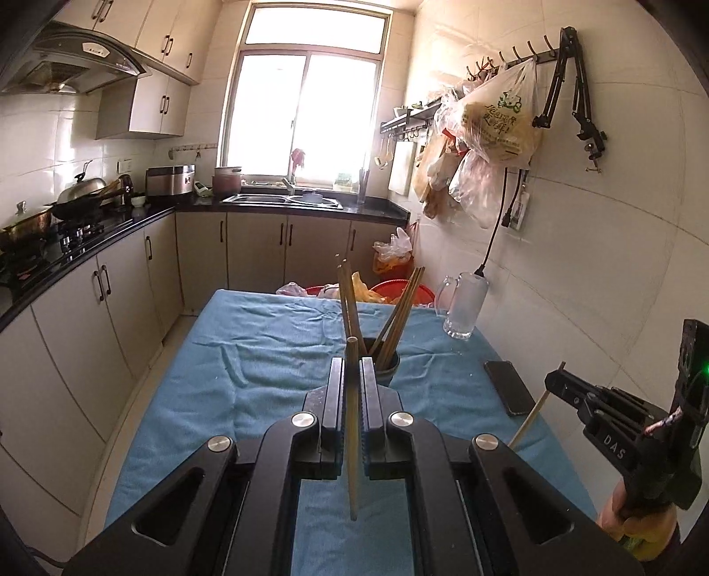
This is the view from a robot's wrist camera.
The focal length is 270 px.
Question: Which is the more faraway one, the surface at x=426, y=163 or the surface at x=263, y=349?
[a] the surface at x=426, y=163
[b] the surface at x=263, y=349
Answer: [a]

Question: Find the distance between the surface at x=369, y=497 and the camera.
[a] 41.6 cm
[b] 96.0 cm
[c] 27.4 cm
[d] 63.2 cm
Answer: [c]

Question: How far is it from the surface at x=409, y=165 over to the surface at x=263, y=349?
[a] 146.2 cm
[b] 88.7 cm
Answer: [a]

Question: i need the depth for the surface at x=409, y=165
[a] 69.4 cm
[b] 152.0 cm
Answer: [b]

